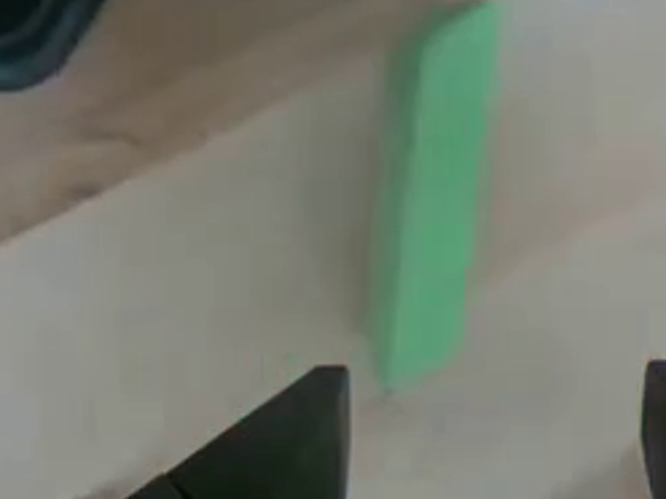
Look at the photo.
nearer the camera, the spot at (619, 105) or the spot at (320, 438)	The spot at (320, 438)
farther of the spot at (286, 457) and the spot at (495, 444)	The spot at (495, 444)
the spot at (664, 205) camera range	15.0 cm
the spot at (46, 97) depth value	13.4 cm
